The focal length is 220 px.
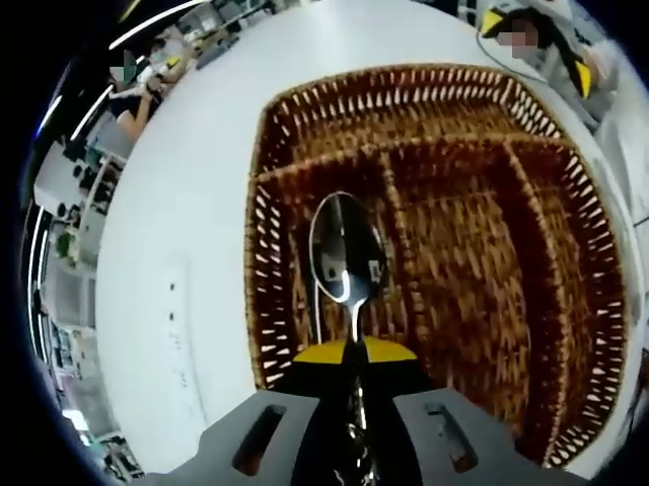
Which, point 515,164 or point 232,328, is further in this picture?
point 232,328

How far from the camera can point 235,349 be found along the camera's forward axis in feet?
0.47

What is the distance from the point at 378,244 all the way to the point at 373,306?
0.04m

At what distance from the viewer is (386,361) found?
80mm

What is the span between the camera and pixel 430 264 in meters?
0.13

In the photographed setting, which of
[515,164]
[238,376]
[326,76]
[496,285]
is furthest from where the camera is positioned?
[326,76]

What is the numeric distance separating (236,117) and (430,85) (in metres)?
0.25

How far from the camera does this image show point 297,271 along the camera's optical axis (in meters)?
0.14

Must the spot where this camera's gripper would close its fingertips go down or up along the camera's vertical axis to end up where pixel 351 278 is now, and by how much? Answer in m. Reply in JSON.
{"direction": "up", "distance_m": 0.035}

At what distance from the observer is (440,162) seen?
12.2 cm

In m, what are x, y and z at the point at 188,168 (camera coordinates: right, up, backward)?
(-0.223, 0.114, -0.228)

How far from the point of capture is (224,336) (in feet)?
0.49

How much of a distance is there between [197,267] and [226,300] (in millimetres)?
54

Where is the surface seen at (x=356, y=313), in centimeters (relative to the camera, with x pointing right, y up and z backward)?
(0.6, -3.4, -11.2)

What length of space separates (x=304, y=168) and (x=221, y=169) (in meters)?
0.15

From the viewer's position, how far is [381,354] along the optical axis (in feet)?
0.28

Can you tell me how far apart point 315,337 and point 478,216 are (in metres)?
0.14

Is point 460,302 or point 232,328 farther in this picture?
point 232,328

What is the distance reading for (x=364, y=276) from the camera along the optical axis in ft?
0.37

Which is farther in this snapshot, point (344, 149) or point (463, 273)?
point (344, 149)

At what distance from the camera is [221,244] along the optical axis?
174mm

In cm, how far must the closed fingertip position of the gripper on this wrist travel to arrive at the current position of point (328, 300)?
2.2

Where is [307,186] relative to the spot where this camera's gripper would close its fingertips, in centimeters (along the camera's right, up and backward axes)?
(-2.2, 9.1, -1.0)

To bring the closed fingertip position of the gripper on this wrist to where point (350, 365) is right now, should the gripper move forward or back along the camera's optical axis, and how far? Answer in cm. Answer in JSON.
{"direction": "back", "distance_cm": 3.8}

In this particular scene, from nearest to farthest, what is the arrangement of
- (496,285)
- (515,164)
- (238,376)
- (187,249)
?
1. (515,164)
2. (496,285)
3. (238,376)
4. (187,249)

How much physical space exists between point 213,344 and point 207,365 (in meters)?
0.03

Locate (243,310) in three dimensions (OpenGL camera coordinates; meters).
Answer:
(-0.081, -0.049, -0.152)
